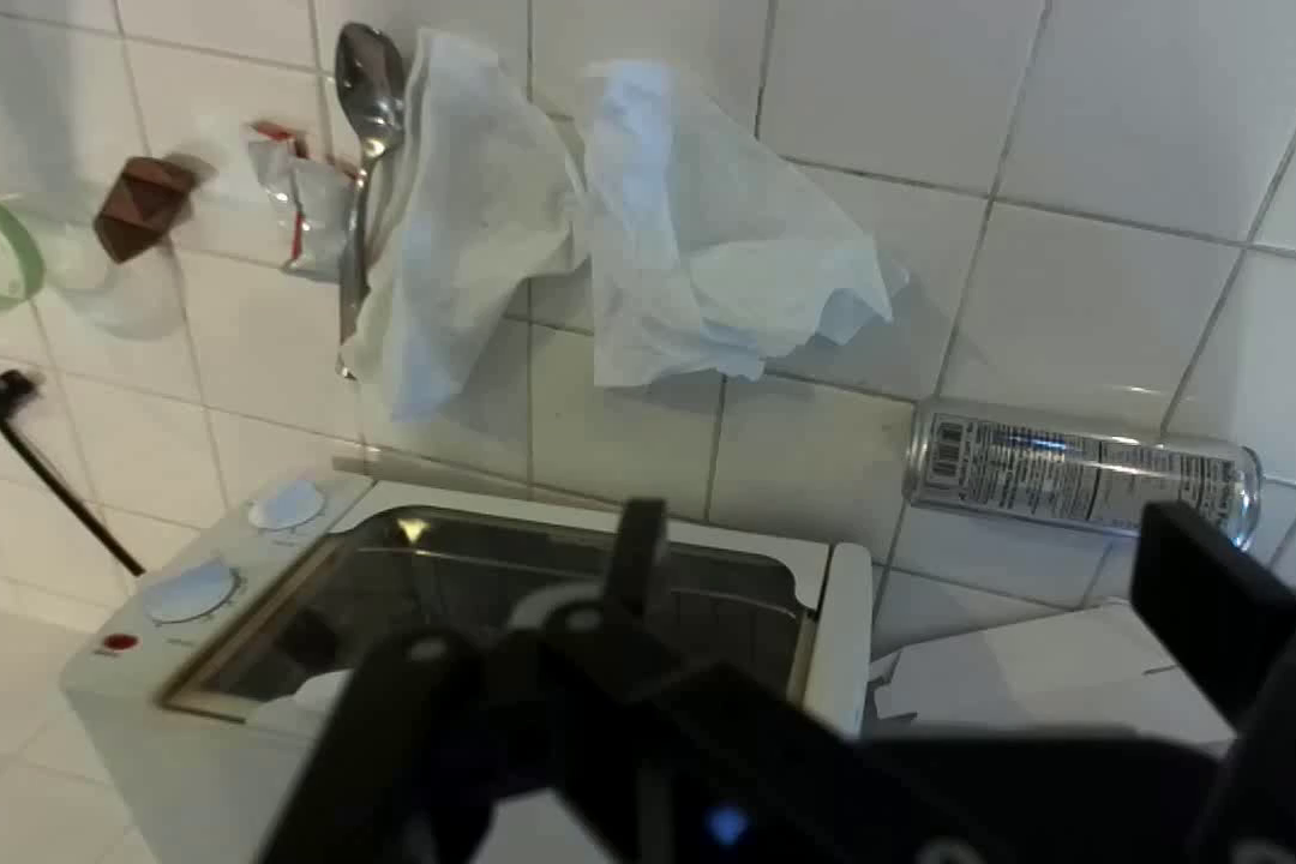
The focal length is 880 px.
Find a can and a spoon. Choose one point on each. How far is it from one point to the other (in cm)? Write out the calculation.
Can: at (1079, 472), depth ≈ 42.9 cm
Spoon: at (361, 179), depth ≈ 46.0 cm
Difference across the image ≈ 39.3 cm
Depth difference = 46.0 − 42.9 = 3.1 cm
Straight-line distance = √(difference across the image² + depth difference²) = √(39.3² + 3.1²) = 39.4 cm
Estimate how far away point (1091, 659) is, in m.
0.505
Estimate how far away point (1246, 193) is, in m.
0.391
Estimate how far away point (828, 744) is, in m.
0.086
